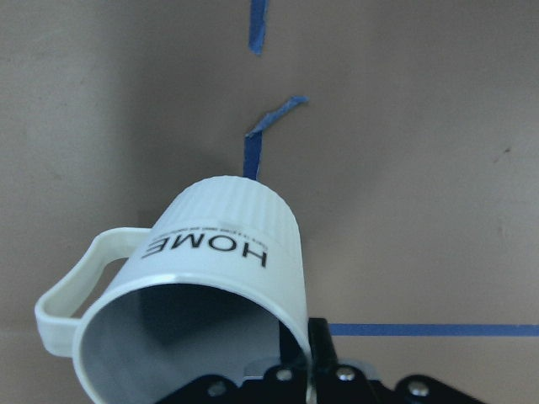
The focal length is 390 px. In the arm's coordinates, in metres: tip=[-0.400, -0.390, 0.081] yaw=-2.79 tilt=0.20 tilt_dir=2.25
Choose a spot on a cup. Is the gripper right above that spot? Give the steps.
Cup: at (145, 332)
Going straight down, the gripper lands at: (282, 251)
Gap right in the image: about -0.067 m
Gap up in the image: about -0.001 m
Image right, in the arm's axes = (cos(yaw), sin(yaw)) = (cos(-2.79), sin(-2.79)) = (-0.939, -0.344)
Image up, in the arm's axes = (-sin(yaw), cos(yaw)) = (0.344, -0.939)
Move = gap right * image right + gap up * image up = -0.067 * (-0.939, -0.344) + (-0.001) * (0.344, -0.939) = (0.063, 0.024) m
New position = tip + move = (-0.400, -0.390) + (0.063, 0.024) = (-0.337, -0.366) m
Distance to move = sqrt(0.063^2 + 0.024^2) = 0.067 m
Lined up (within 0.02 m)? 0.067 >= 0.02, so no
